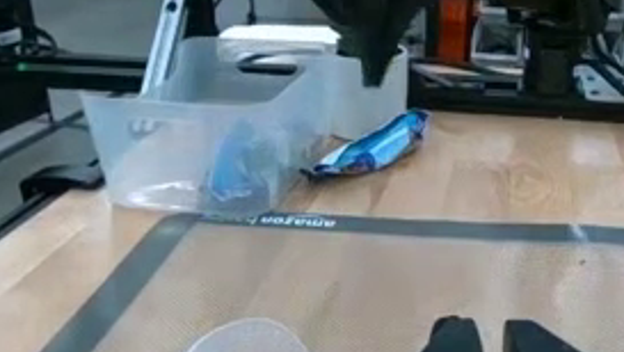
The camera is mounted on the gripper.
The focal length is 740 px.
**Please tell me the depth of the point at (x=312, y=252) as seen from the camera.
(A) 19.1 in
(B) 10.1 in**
(A)

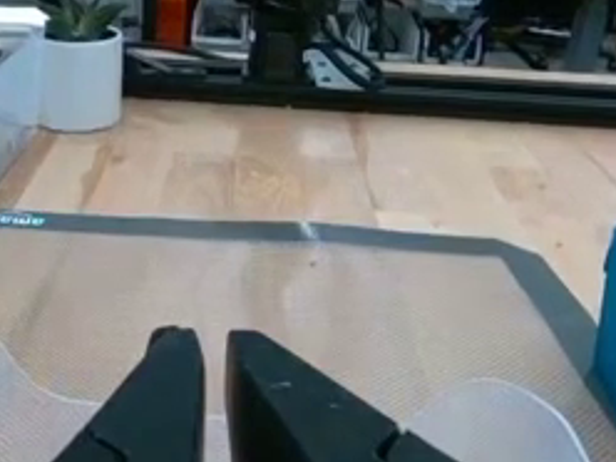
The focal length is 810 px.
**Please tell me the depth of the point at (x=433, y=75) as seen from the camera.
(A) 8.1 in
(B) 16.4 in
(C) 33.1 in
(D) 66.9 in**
(C)

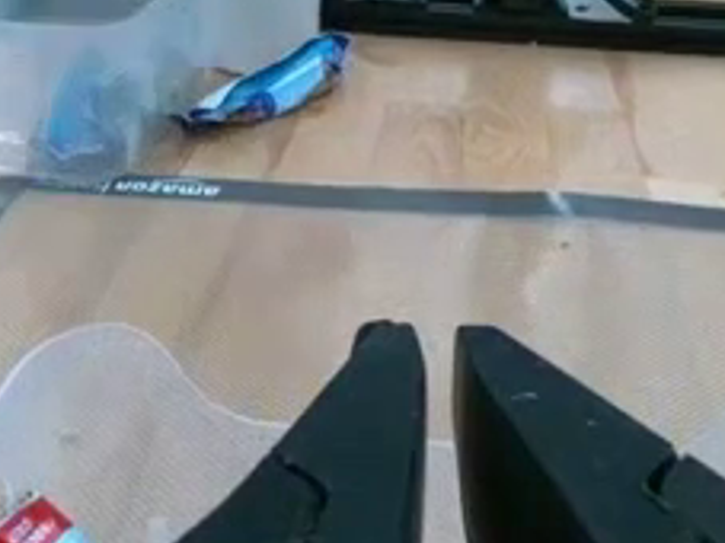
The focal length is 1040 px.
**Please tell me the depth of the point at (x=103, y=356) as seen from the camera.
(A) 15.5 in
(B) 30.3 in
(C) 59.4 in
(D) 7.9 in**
(A)

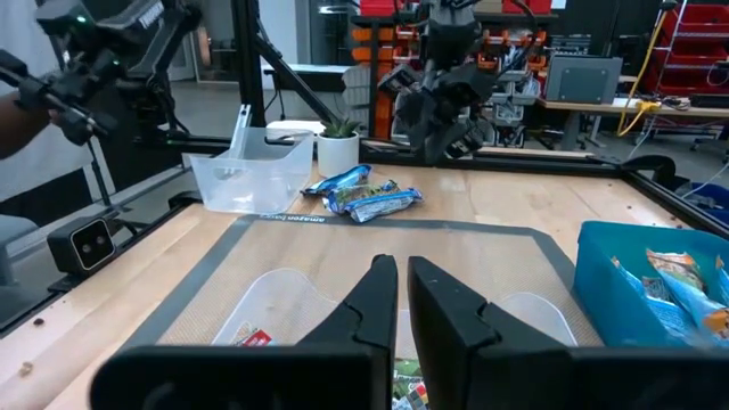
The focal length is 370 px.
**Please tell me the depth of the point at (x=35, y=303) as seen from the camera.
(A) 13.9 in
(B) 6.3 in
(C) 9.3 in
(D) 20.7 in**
(A)

